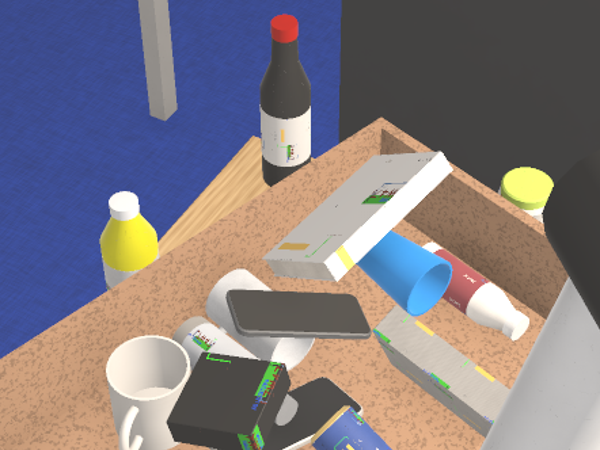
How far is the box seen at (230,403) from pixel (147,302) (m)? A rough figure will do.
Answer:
around 0.2 meters
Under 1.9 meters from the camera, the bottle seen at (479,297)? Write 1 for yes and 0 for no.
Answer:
1
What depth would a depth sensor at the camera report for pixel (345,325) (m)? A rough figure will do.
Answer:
around 1.4 meters
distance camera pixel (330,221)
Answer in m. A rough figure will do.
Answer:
around 1.4 meters
